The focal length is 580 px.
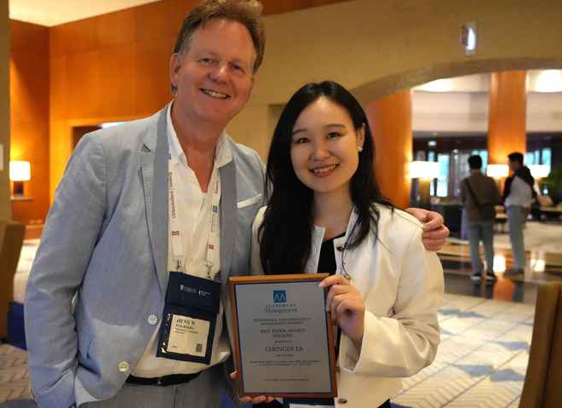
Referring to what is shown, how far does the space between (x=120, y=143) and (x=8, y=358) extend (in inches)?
172

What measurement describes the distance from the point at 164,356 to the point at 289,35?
21.2 ft

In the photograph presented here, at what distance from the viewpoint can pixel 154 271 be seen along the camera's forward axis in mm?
1649

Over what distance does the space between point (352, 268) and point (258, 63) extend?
737mm

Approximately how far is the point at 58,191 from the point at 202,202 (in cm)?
41

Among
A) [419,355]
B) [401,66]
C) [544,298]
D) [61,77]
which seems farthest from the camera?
[61,77]

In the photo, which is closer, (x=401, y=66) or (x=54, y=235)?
(x=54, y=235)

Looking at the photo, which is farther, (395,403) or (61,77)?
(61,77)

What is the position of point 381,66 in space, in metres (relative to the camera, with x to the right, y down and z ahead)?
(1.19, -1.62, 6.85)

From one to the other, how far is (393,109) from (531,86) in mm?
10023

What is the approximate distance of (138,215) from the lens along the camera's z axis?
1.65m

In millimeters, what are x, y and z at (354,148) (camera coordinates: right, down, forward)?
(216, -162, 1713)

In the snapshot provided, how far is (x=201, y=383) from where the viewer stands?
1.82m

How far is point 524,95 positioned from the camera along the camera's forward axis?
17.5 meters

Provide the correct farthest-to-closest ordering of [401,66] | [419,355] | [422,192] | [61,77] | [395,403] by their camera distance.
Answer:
[422,192]
[61,77]
[401,66]
[395,403]
[419,355]

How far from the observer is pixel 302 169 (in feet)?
5.63

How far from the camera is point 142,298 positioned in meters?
1.64

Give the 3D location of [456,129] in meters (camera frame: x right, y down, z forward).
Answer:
(6.57, -2.80, 21.82)

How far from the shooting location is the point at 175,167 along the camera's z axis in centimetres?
177

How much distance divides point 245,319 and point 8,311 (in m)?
4.84

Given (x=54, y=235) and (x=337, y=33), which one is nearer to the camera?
(x=54, y=235)

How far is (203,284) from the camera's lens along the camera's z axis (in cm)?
170

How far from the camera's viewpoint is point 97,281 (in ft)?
5.38
